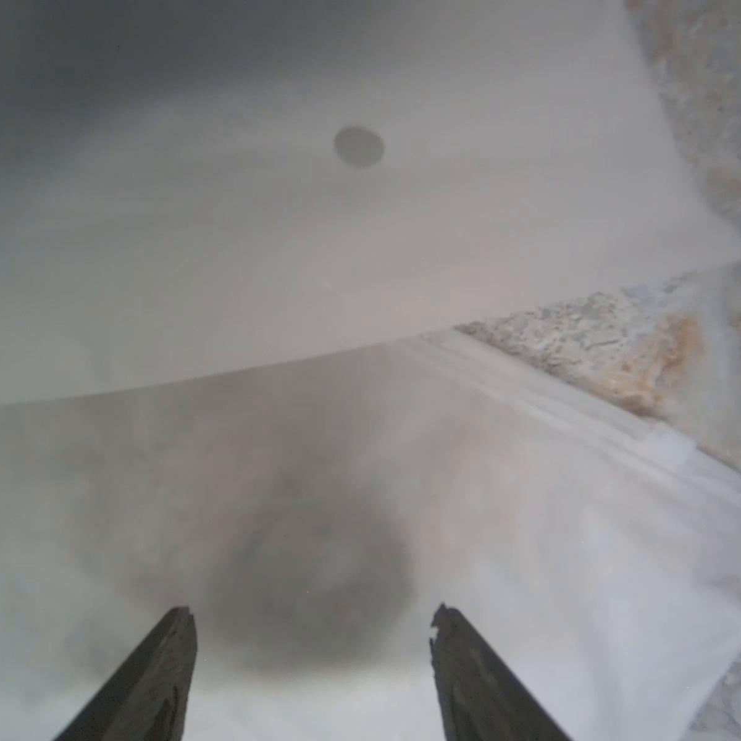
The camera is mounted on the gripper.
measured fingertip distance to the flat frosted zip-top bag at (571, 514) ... 2.7 inches
